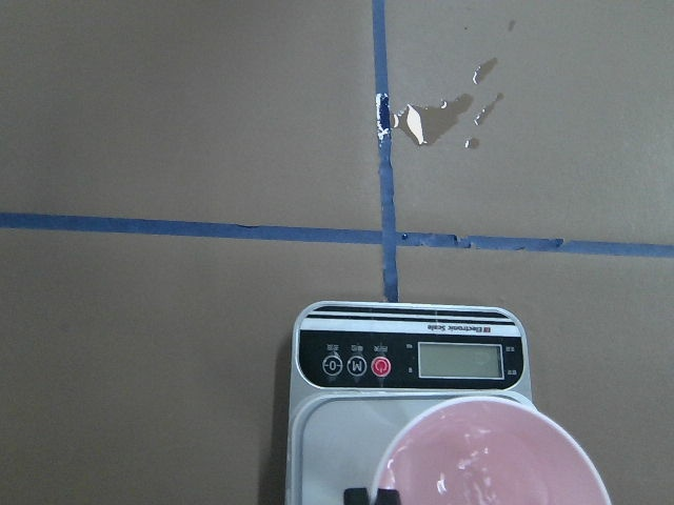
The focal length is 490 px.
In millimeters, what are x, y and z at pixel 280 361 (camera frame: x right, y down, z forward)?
(-35, 66, 305)

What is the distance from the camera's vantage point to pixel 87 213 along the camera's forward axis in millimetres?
310

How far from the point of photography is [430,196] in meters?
0.35

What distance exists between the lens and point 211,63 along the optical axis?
13.85 inches

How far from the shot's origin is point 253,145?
0.34 meters

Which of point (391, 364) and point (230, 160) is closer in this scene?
point (391, 364)

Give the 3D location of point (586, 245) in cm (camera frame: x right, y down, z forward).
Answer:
(18.4, -0.7, 36.3)

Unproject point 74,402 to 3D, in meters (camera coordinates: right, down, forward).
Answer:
(-0.151, 0.084, 0.280)

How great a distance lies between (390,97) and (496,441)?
0.25 metres

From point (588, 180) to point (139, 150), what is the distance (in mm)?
330

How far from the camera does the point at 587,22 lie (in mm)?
421

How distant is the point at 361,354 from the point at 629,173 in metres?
0.27

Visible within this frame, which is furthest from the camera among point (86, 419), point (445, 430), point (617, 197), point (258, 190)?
point (617, 197)

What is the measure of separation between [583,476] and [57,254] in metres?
0.31

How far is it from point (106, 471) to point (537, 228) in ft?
1.06

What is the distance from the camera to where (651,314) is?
35.7 centimetres

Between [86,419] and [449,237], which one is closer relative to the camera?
[86,419]

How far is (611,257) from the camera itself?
363 millimetres

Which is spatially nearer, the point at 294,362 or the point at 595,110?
the point at 294,362

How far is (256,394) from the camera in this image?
29.7cm

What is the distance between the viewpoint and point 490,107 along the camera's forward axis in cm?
38.1

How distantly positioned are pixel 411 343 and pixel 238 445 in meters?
0.12

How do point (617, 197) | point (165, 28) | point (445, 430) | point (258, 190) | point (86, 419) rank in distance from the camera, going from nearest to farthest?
point (445, 430) → point (86, 419) → point (258, 190) → point (165, 28) → point (617, 197)
